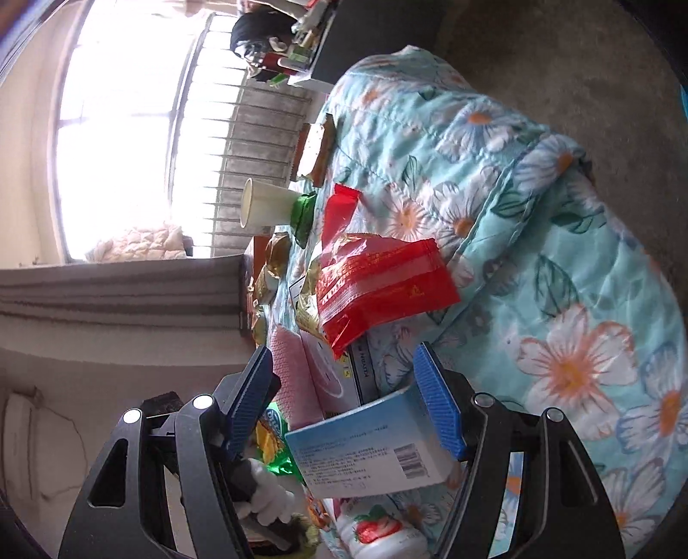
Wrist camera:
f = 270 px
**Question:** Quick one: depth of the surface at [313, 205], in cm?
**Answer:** 32.9 cm

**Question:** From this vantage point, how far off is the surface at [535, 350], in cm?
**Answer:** 10.3 cm

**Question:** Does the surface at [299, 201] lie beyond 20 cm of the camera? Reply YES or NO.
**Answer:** YES

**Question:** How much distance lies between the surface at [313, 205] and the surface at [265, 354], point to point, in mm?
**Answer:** 260 mm

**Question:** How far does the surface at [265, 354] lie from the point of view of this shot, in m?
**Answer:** 0.104 m

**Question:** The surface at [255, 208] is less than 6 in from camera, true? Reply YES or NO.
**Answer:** NO

